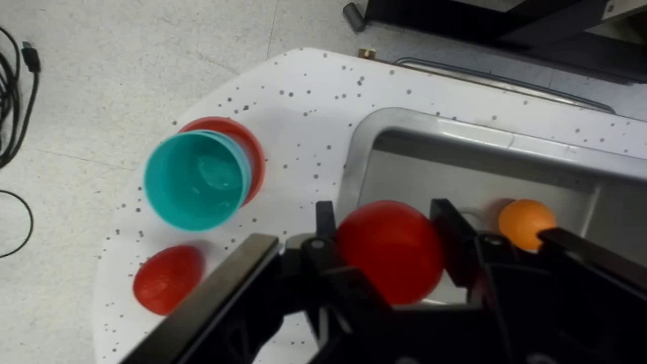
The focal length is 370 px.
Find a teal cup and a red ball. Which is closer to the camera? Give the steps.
Teal cup: pixel (198, 171), depth ≈ 23.8 cm
Red ball: pixel (387, 236), depth ≈ 14.8 cm
Comparison: 14.8 < 23.8
Closer: red ball
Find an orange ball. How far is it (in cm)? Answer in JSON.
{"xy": [526, 218], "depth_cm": 30.1}
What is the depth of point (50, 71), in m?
0.78
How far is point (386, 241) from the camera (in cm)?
14.6
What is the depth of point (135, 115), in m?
0.80
